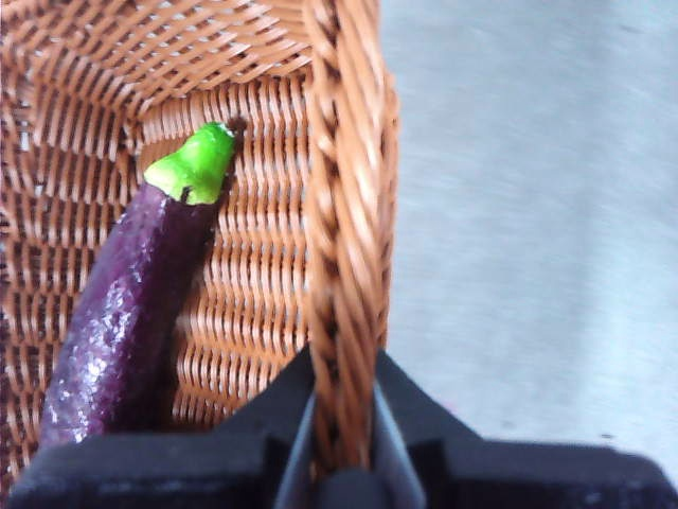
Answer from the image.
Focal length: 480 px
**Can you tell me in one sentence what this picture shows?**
An eggplant lies in a woven basket, with dark gripper jaws around the basket's braided edge or handle at the bottom of the picture.

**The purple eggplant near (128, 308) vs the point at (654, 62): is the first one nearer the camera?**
yep

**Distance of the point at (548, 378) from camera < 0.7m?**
yep

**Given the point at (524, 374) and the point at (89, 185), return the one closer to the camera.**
the point at (89, 185)

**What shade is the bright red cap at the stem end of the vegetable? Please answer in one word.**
Green

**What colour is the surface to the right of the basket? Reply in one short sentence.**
The surface is light grey.

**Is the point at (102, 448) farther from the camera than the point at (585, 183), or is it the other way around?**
the point at (585, 183)

